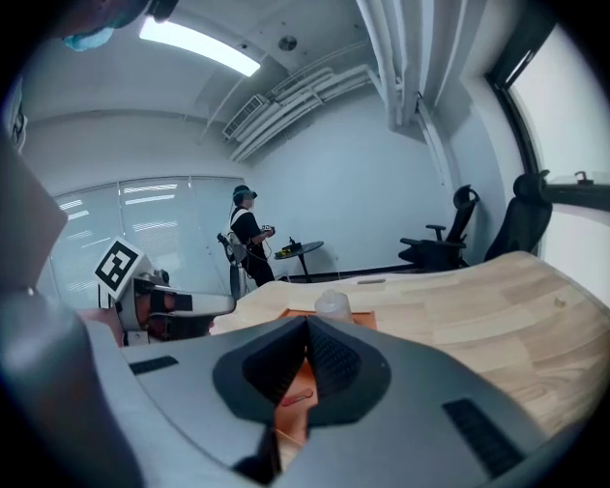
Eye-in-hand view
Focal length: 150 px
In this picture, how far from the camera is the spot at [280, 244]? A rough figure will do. 287 cm.
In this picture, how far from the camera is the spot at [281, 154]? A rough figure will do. 241 cm.
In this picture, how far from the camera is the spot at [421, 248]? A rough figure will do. 112 cm.
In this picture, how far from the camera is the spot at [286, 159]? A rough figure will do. 238 cm.
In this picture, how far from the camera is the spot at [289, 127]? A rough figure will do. 221 cm.
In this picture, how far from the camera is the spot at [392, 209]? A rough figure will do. 176 cm.
